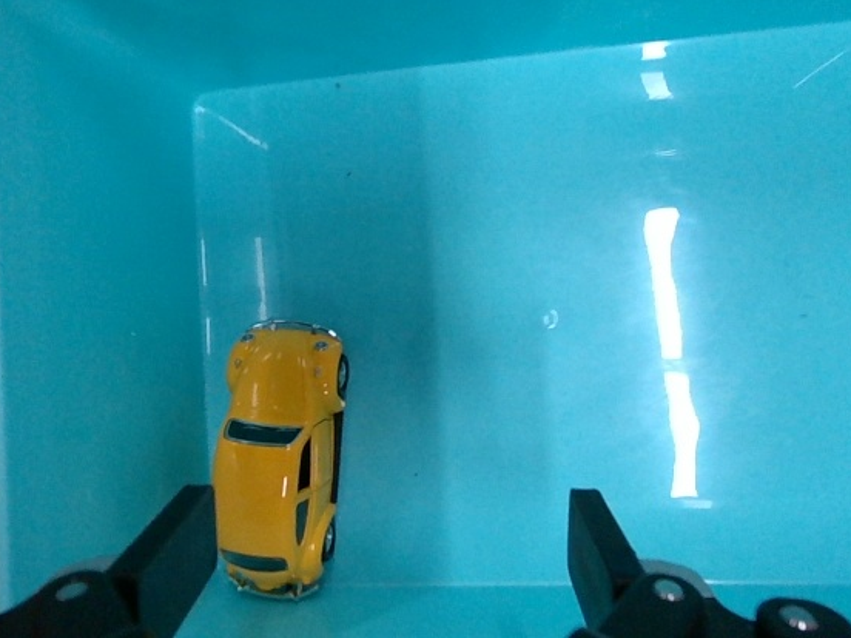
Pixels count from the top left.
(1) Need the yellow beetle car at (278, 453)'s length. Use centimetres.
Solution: 10.7 cm
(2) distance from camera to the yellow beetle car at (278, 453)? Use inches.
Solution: 8.8 in
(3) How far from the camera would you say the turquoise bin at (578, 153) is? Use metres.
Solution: 0.248 m
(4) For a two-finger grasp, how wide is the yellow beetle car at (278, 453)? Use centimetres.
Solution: 4.9 cm
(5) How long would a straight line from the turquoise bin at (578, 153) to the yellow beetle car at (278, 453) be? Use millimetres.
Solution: 169 mm
